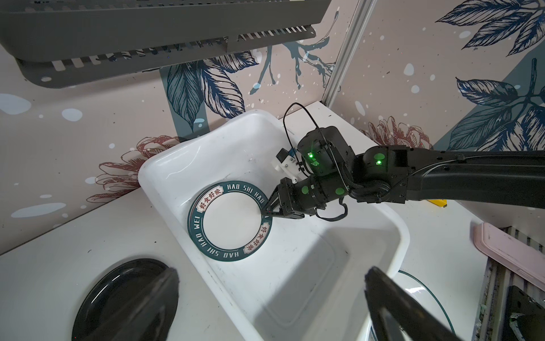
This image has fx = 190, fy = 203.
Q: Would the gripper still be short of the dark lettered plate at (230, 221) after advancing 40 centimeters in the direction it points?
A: no
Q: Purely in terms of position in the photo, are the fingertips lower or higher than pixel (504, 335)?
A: higher
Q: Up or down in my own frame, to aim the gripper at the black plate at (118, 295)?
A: down
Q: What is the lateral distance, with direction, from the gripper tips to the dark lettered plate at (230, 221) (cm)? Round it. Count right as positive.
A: -9
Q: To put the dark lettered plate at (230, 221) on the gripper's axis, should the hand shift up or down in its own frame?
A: down
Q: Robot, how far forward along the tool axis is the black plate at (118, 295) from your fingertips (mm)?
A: 149
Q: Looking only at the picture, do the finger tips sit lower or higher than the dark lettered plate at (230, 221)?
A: lower
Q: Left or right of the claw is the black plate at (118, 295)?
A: left
